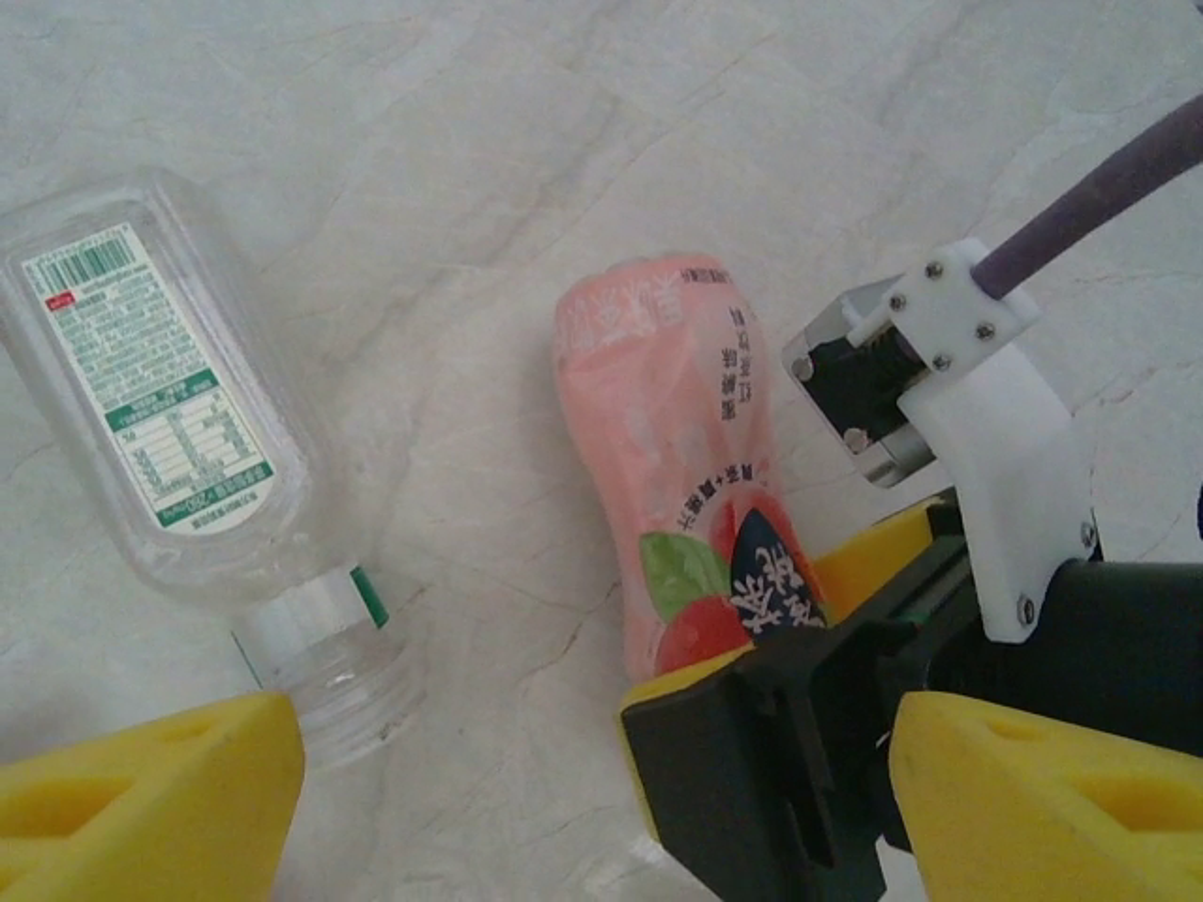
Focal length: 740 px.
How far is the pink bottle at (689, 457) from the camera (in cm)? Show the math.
Physical size ≈ 5.6 cm
Edge pixels: (594, 482), (771, 437)
Size in the image = √((771 − 594)² + (482 − 437)²) = 183 px
Distance = focal length × physical size / size in the image = 740 × 5.6 / 183 = 22.6 cm
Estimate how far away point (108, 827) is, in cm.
6.0
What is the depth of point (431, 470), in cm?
25.2
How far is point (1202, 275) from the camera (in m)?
0.350
